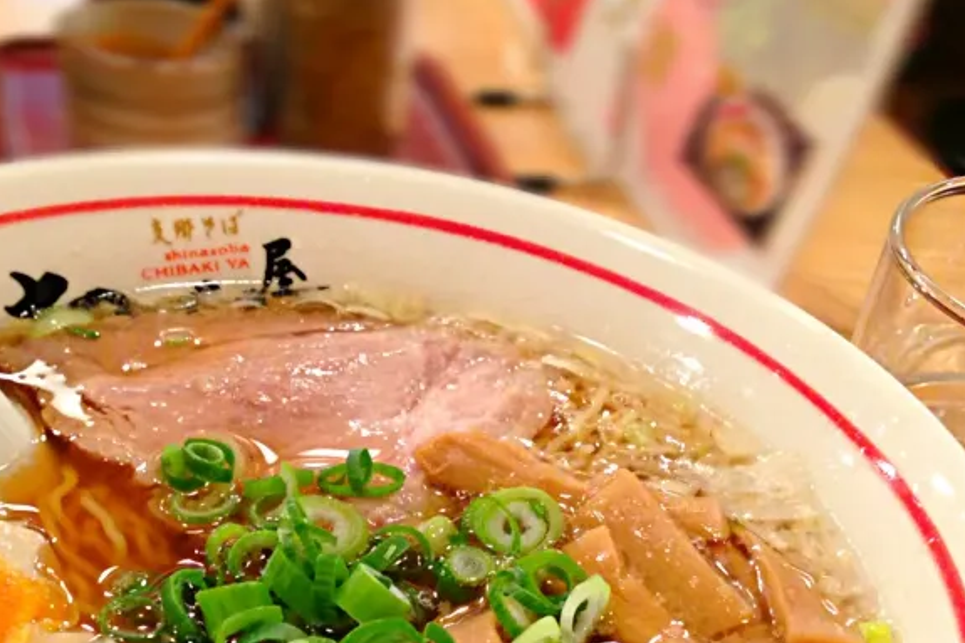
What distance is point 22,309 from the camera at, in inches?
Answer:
12in
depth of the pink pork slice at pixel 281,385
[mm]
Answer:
321mm
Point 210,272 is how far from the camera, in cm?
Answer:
33cm
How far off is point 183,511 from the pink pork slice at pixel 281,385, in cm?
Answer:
4cm
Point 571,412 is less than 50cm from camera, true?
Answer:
yep
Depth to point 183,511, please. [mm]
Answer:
294mm
